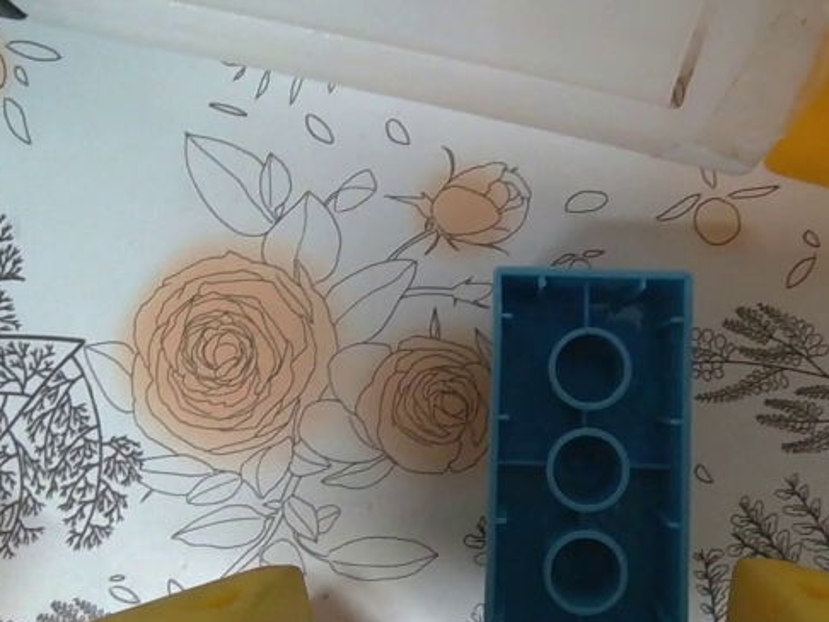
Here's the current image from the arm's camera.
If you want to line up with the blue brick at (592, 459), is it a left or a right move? Right.
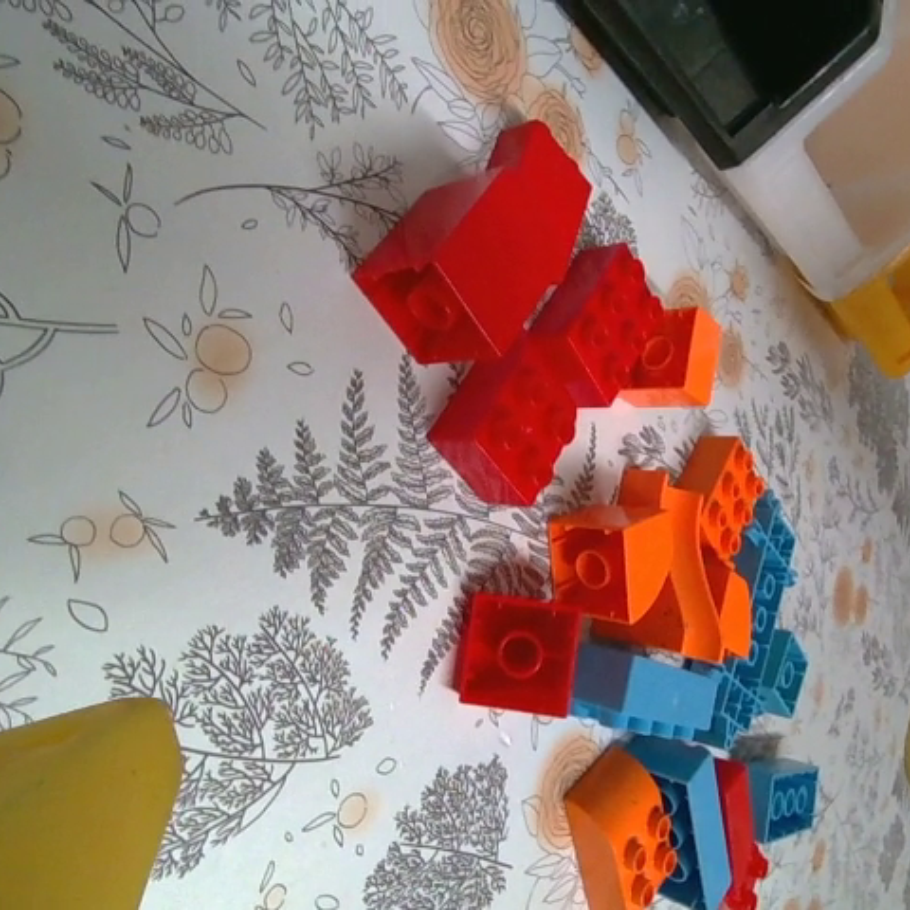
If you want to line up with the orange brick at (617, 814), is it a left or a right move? Right.
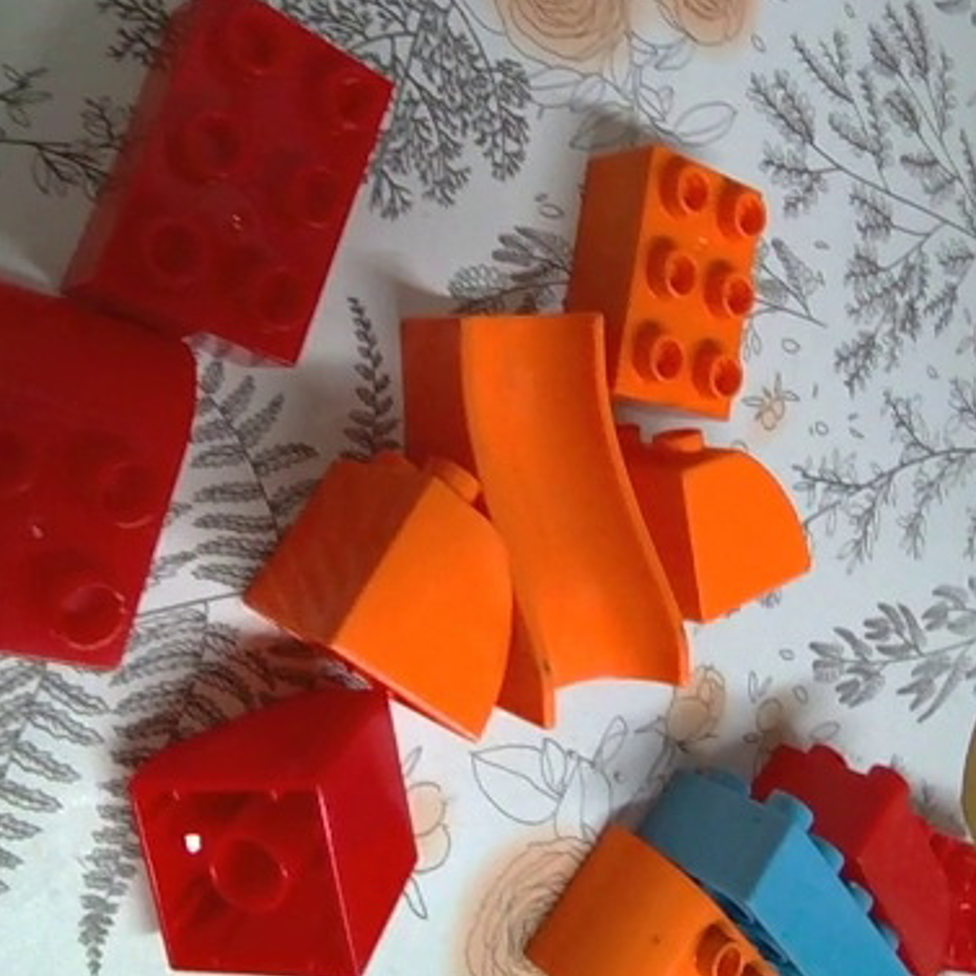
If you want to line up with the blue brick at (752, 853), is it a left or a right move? Right.
